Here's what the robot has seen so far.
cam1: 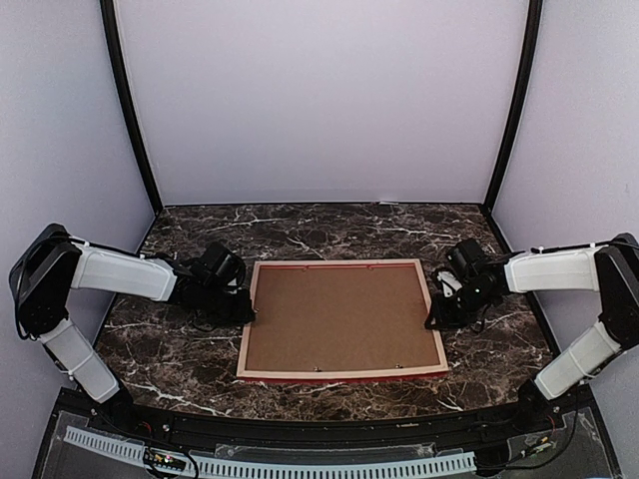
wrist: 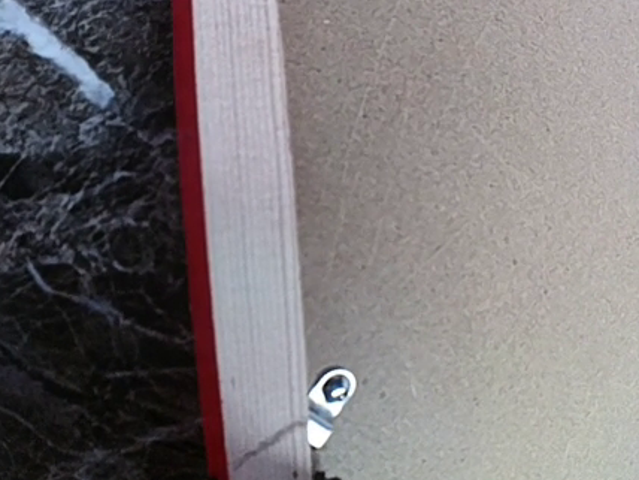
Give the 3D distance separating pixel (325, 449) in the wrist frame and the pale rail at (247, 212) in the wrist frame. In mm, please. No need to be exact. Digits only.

55

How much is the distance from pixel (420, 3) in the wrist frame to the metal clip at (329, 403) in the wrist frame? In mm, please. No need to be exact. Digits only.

90

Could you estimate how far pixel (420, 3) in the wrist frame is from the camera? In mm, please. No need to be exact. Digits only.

108

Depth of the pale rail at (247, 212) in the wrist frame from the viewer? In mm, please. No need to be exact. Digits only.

84

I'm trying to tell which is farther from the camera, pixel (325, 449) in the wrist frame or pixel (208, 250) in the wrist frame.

pixel (325, 449) in the wrist frame

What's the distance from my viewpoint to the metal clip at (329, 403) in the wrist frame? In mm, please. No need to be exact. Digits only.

104

